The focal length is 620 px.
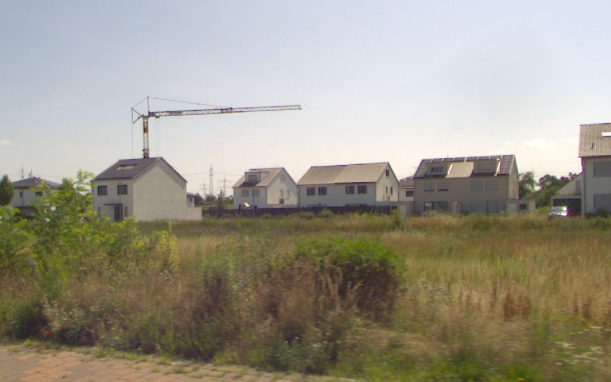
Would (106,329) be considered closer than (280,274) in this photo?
Yes

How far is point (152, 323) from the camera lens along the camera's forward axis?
247 inches

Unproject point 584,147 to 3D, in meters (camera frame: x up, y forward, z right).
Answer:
(3.78, 62.74, 25.80)

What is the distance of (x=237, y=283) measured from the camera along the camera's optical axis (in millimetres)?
6557

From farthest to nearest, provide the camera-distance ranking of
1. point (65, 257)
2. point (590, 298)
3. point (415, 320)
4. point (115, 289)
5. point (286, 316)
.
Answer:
point (590, 298), point (65, 257), point (115, 289), point (415, 320), point (286, 316)

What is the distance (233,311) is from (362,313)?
4.46 feet

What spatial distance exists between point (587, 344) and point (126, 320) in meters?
4.49

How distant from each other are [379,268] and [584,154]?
59603mm

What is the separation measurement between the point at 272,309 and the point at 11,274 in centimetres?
393

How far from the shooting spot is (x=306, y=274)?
20.5ft

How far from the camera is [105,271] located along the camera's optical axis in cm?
803

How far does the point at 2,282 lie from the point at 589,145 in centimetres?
6281

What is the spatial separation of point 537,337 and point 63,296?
5.03m

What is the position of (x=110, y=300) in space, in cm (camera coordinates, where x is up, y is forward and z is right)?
(-118, 677, -220)

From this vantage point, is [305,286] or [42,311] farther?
[42,311]

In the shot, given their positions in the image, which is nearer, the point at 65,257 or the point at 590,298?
the point at 65,257

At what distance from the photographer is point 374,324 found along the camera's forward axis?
6426 millimetres

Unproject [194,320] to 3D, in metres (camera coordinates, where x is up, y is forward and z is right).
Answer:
(-1.26, 6.18, -1.14)

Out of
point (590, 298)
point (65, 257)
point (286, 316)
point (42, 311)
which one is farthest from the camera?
point (590, 298)

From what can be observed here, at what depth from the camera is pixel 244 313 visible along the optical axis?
644cm

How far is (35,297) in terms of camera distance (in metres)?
7.23

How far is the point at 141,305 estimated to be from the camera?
264 inches

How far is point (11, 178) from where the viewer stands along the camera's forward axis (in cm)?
7359
